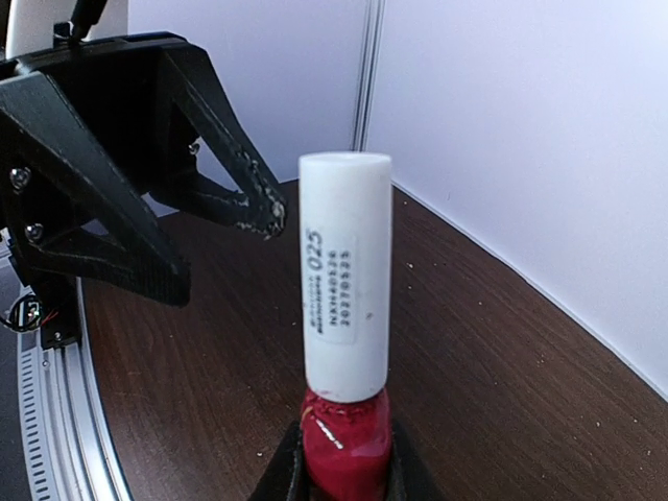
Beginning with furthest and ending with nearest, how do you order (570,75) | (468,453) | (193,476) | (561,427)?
1. (570,75)
2. (561,427)
3. (468,453)
4. (193,476)

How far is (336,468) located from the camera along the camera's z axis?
62 millimetres

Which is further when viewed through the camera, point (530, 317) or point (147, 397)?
point (530, 317)

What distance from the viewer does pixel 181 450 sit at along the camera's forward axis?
324 mm

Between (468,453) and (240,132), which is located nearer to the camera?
(240,132)

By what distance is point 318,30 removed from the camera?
0.686 metres

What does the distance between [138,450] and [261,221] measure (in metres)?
0.370

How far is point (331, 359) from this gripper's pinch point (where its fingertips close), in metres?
0.049

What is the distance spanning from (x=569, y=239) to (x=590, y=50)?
1.085 feet

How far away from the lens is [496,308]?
1.798 feet

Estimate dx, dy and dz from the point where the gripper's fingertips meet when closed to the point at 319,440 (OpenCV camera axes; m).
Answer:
(-0.005, -0.016, -0.029)

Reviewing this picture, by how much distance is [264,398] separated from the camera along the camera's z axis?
39.4cm

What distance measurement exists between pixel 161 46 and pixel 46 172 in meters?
0.068

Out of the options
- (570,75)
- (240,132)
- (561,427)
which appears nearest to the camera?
(240,132)

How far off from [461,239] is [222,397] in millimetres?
535

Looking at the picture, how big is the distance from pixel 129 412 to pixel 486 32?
2.716 ft

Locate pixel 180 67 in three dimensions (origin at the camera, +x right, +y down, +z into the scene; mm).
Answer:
(-54, -62, 102)

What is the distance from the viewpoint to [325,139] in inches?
34.37

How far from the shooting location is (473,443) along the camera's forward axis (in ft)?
1.194

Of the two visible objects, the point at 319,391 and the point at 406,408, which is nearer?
the point at 319,391

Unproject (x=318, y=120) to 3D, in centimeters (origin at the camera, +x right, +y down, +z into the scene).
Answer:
(-4.9, -31.2, 83.1)

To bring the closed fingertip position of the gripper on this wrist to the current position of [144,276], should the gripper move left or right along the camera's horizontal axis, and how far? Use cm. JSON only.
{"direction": "left", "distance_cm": 4.9}

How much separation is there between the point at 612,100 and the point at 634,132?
0.198 ft

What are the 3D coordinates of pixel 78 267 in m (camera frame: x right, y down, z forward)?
(-0.077, 0.006, 0.086)

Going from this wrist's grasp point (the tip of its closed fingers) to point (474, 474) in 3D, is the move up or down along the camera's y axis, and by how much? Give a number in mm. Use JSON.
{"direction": "down", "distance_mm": 207}

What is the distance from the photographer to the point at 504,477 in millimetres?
326

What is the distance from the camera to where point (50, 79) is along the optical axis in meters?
0.066
